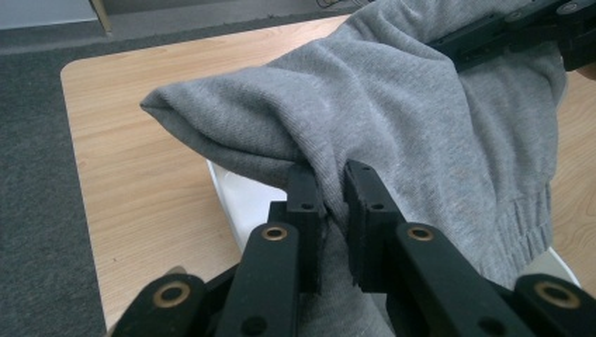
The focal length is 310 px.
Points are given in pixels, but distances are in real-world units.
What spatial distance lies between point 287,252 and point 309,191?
0.026 m

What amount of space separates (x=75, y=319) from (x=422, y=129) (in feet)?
3.085

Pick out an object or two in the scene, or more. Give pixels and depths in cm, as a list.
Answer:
- grey sweatshirt-knit garment (413, 127): 13.6 cm
- pale wooden worktop (132, 156): 32.7 cm
- white tub (242, 201): 31.6 cm

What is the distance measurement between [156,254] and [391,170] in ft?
0.770

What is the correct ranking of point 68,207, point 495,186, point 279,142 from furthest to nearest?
point 68,207, point 495,186, point 279,142

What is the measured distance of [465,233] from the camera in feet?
0.483

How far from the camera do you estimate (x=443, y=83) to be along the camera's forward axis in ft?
0.520

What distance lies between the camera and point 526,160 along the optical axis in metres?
0.186

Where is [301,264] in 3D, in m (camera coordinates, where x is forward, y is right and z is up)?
(0.078, 0.001, -0.025)

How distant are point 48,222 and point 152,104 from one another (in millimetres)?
1001

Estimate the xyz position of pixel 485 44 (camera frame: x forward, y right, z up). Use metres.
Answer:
(0.170, 0.105, 0.070)

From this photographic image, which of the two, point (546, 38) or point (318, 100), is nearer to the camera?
point (318, 100)

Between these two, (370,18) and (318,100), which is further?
(370,18)

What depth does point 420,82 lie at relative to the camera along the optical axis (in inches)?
5.94

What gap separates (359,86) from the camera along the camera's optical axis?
0.441 feet

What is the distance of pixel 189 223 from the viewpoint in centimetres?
29.4

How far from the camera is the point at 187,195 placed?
0.311 meters

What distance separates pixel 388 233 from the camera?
77mm
